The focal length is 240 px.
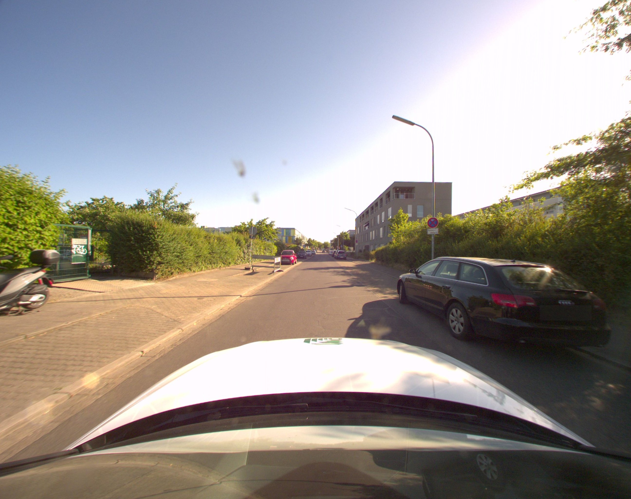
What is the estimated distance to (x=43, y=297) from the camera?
4956 mm

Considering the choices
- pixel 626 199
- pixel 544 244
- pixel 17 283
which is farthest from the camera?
pixel 544 244

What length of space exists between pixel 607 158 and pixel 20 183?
39.5ft

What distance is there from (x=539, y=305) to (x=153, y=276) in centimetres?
1176

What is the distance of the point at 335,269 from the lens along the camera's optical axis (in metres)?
19.0

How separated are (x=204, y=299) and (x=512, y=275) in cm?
732

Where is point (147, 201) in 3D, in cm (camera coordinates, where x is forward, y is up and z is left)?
(1323, 256, 967)

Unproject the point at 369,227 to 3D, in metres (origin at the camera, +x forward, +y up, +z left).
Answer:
(72.36, 6.23, -15.30)

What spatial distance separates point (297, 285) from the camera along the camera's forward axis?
10.3m

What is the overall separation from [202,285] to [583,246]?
11.5m

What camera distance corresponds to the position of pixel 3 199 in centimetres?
481

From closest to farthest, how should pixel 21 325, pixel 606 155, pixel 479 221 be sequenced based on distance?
1. pixel 21 325
2. pixel 606 155
3. pixel 479 221

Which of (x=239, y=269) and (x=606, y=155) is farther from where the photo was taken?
(x=239, y=269)

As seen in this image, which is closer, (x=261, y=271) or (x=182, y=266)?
(x=182, y=266)

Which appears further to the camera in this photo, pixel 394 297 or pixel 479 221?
pixel 479 221

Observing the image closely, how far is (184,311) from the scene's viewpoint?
5613 mm

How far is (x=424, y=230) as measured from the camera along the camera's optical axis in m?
15.9

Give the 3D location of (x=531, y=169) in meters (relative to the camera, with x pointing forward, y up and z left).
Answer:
(5.82, 1.91, -5.22)

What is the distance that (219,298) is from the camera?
7297 millimetres

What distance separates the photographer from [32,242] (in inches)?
207

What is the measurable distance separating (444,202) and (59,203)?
172 feet

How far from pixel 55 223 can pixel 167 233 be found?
4.15 m

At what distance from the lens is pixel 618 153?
4.75 metres
